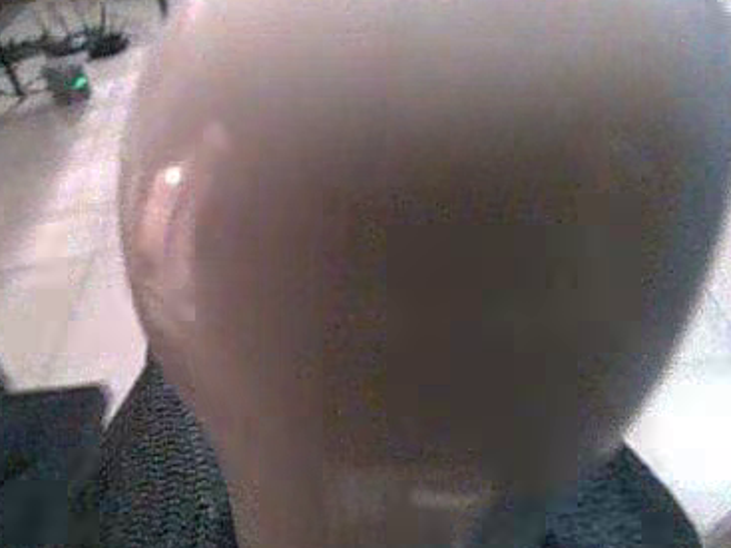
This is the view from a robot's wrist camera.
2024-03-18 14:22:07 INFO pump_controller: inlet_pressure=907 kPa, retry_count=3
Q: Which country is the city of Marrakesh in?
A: Marrakesh is in Morocco.
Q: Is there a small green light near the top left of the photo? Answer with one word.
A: Yes
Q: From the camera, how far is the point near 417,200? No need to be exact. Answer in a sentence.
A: The camera is separated from the point near 417,200 by 0.06 metres.
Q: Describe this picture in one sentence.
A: A large, blurry, rounded brownish shape fills most of the view, with dark textured material below it on both sides and a pale floor behind.
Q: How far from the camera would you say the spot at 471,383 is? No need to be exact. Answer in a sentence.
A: From where the picture was taken, the spot at 471,383 is about 0.06 metres away.
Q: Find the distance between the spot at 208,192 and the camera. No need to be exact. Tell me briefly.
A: The spot at 208,192 sits 0.06 metres from the camera.
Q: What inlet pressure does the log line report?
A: 907 kPa
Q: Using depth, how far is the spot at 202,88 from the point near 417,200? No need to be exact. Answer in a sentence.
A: In the real scene, the spot at 202,88 and the point near 417,200 are separated by 0.02 metres, point to point.
